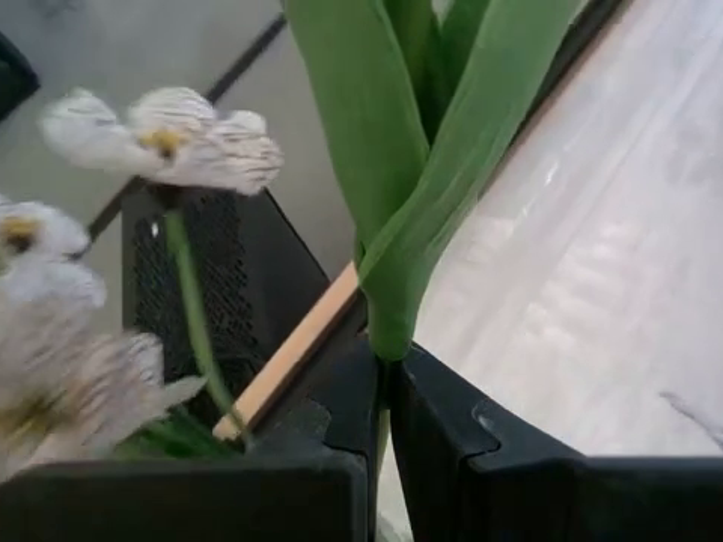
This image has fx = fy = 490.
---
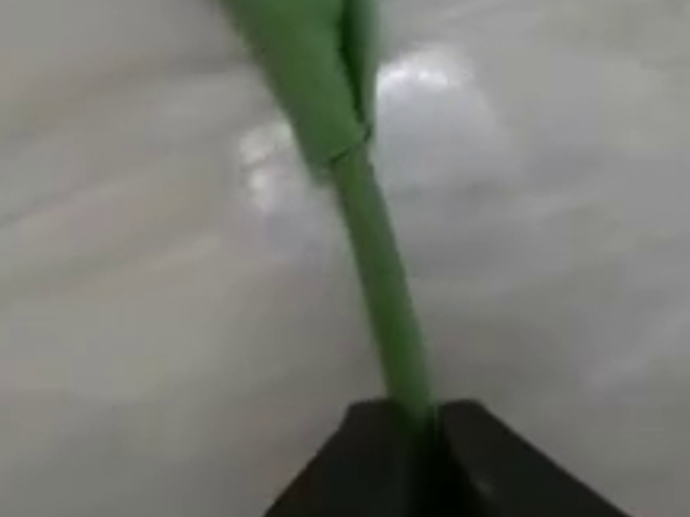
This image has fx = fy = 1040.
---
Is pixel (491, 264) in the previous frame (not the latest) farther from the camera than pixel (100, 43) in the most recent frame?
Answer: Yes.
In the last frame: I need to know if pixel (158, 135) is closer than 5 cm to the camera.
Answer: No.
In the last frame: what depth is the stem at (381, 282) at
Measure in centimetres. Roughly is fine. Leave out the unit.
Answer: 11
